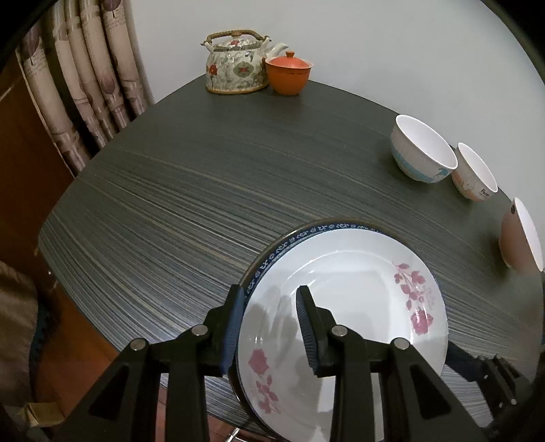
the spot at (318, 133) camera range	26.7 centimetres
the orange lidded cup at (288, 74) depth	25.4 centimetres
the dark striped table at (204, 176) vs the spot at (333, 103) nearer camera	The dark striped table at (204, 176)
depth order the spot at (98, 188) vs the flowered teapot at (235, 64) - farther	The flowered teapot at (235, 64)
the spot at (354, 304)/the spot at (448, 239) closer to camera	The spot at (354, 304)
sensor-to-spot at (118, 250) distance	17.3 centimetres
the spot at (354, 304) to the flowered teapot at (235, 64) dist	36.2 centimetres
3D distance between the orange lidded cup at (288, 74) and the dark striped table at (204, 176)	21.1 centimetres
